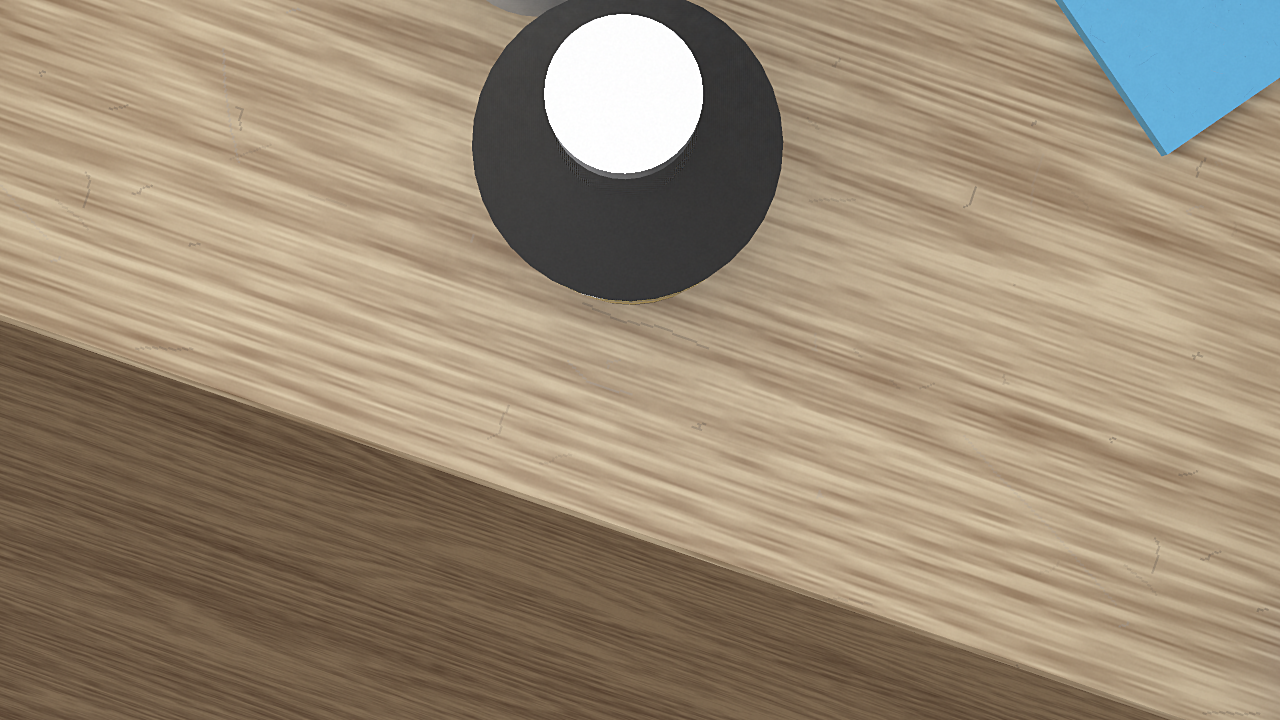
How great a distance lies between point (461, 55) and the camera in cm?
69.5

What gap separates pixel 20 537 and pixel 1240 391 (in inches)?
45.25

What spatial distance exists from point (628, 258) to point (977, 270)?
238 mm

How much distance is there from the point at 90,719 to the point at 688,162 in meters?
1.280

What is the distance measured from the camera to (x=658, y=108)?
1.296ft

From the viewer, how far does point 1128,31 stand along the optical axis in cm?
68.6

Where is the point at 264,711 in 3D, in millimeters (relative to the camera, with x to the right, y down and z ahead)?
(-291, 272, 1618)

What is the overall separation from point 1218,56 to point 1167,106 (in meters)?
0.023

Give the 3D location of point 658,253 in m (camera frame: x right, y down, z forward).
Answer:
(0.004, -0.025, 0.488)

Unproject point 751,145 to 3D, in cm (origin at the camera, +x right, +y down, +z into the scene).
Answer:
(2.6, -5.0, 49.0)

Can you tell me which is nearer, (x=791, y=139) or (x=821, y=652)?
(x=791, y=139)

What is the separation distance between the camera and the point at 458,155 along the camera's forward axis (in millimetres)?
696

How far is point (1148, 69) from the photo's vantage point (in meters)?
0.686

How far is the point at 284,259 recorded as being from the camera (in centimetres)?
69.6

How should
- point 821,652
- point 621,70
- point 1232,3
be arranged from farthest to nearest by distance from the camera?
point 821,652 > point 1232,3 > point 621,70

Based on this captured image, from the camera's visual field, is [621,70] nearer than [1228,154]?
Yes

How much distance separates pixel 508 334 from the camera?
0.697 metres

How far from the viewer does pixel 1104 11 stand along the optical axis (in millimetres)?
686

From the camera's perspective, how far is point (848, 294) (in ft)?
2.285

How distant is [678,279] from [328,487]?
114.5cm

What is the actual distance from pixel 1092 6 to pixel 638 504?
22.2 centimetres

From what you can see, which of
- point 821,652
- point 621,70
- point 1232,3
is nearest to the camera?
point 621,70
